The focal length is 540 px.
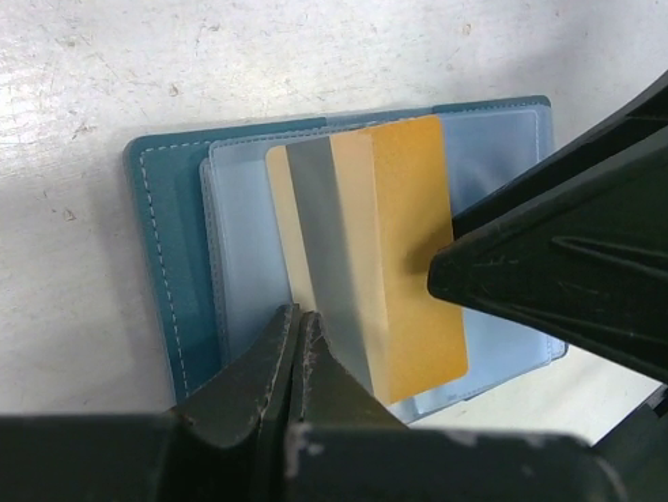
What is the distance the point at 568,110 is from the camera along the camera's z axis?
0.712ft

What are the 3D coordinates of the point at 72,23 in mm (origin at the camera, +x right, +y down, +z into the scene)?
(-59, -52, 119)

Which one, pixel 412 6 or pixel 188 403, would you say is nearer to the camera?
pixel 188 403

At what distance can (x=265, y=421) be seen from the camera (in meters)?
0.074

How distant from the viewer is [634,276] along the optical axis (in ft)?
0.410

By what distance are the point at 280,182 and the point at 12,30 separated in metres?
0.070

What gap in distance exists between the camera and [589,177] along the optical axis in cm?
12.4

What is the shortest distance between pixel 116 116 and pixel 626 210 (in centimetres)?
12.0

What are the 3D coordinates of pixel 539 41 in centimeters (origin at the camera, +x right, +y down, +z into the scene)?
(7.7, -7.9, 20.4)

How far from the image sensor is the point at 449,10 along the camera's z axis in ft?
0.587

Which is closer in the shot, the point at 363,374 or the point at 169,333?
the point at 169,333

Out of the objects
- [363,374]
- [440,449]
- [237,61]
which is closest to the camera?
[440,449]

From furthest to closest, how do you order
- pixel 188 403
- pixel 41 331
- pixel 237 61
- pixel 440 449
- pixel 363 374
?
pixel 363 374, pixel 237 61, pixel 41 331, pixel 188 403, pixel 440 449

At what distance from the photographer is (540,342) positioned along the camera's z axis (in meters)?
0.205

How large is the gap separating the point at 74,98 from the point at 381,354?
10.7 cm

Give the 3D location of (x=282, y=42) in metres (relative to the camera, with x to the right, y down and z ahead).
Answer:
(-0.014, -0.057, 0.148)

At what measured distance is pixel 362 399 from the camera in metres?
0.085

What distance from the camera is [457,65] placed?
183 millimetres

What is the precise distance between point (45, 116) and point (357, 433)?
115 millimetres

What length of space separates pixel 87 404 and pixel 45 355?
16mm

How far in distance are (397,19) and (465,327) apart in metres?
0.102

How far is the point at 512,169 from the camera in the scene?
19.0cm
